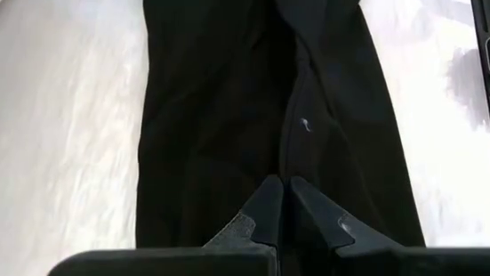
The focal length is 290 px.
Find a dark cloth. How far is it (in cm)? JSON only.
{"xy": [269, 105], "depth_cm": 27.5}
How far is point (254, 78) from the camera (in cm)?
28.5
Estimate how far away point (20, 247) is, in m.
0.234
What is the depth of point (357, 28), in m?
0.321
